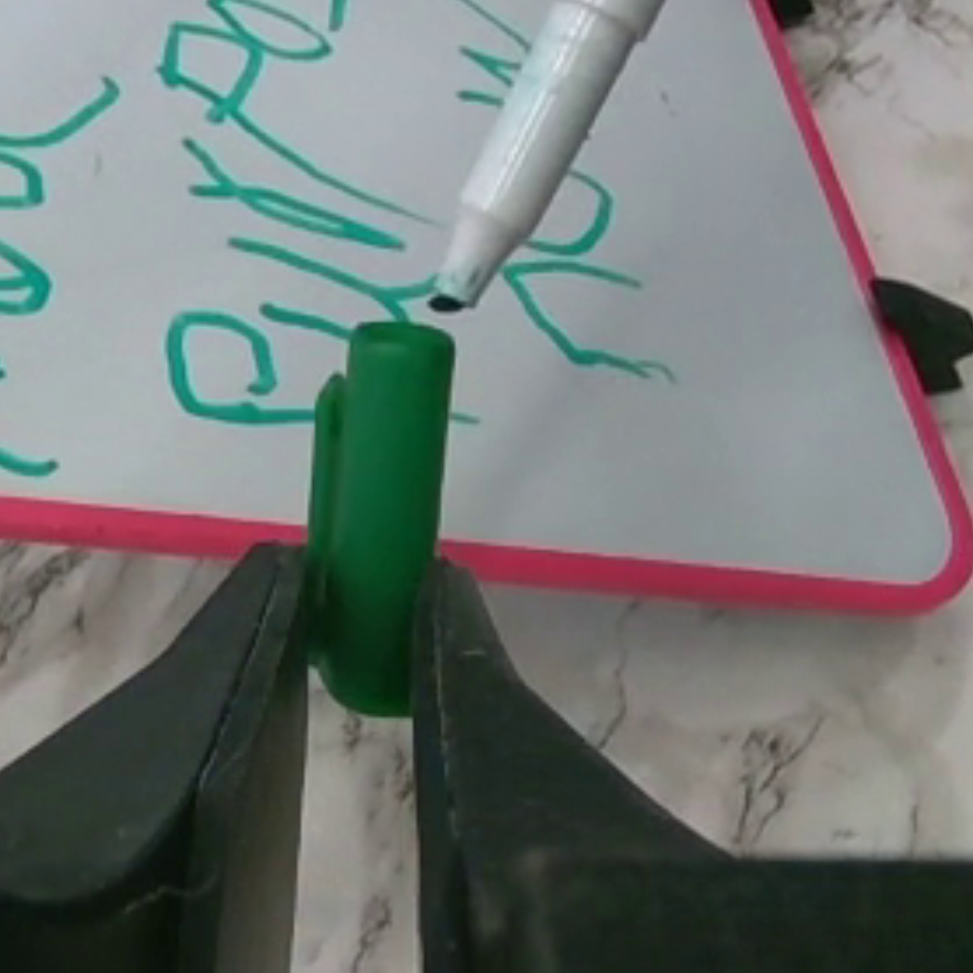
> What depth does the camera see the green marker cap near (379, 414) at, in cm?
The depth is 13.9 centimetres.
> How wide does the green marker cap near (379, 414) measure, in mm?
The green marker cap near (379, 414): about 14 millimetres.
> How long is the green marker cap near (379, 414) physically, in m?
About 0.042 metres, I think.
